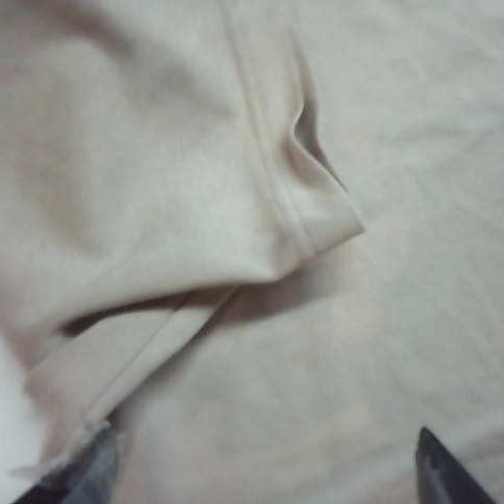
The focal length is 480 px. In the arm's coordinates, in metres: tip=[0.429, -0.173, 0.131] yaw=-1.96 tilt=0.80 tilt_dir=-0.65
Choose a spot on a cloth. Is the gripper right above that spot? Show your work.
Cloth: pixel (130, 225)
Spot straight below the gripper: (218, 411)
Gap right in the picture ≈ -0.040 m
Gap up in the picture ≈ 0.068 m
Picture right, in the arm's axes = (cos(yaw), sin(yaw)) = (cos(-1.96), sin(-1.96)) = (-0.379, -0.925)
Picture up, in the arm's axes = (-sin(yaw), cos(yaw)) = (0.925, -0.379)
Move = gap right × picture right + gap up × picture up = -0.040 × (-0.379, -0.925) + 0.068 × (0.925, -0.379) = (0.078, 0.011) m
Goal = tip + move = (0.429, -0.173) + (0.078, 0.011) = (0.507, -0.162) m
Length of the move = √(0.078² + 0.011²) = 0.079 m
Lined up (within 0.02 m)? 0.079 ≥ 0.02, so no
